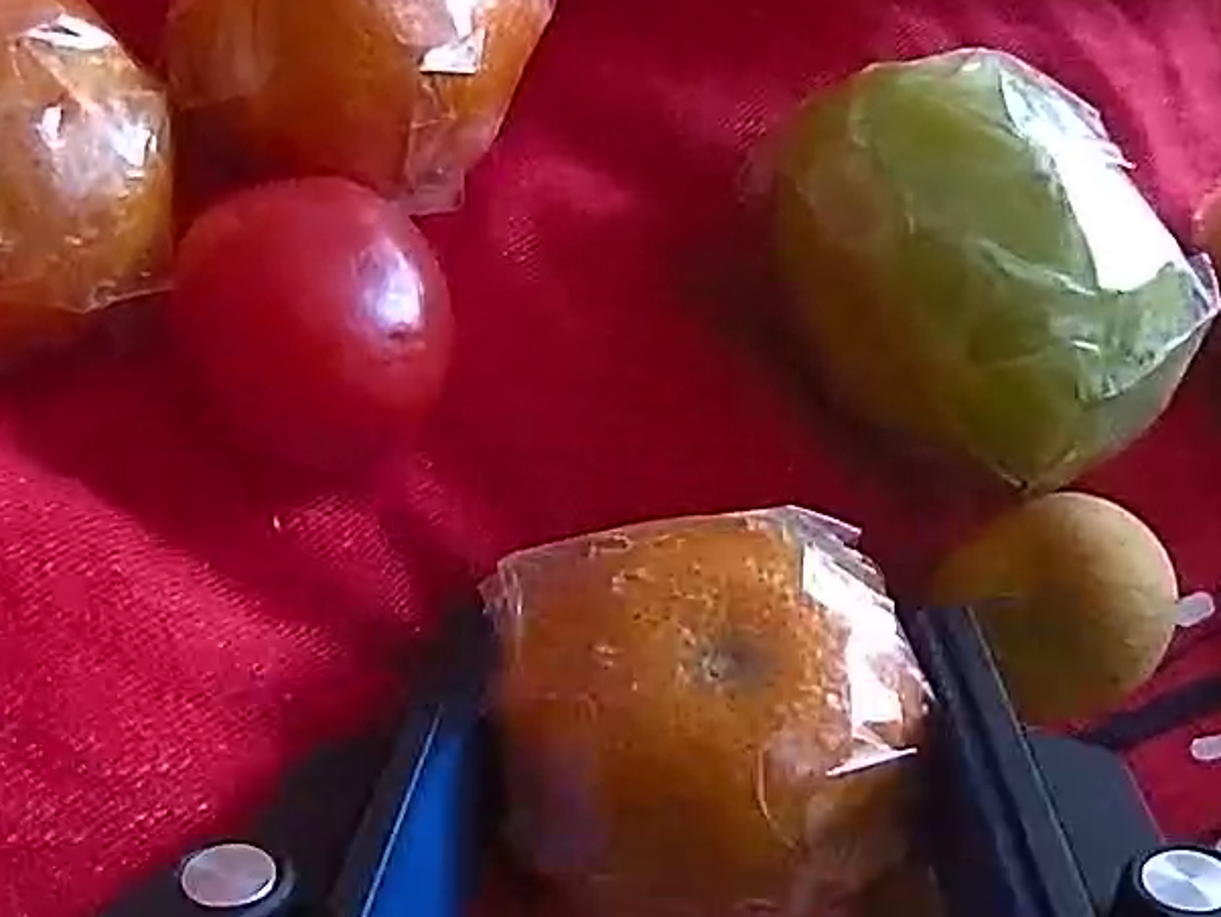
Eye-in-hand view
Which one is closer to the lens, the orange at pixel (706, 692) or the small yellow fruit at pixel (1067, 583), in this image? orange
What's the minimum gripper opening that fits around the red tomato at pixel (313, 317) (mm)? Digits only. 25
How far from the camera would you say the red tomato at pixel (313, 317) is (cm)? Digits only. 11.0
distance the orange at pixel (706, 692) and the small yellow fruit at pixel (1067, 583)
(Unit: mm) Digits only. 44
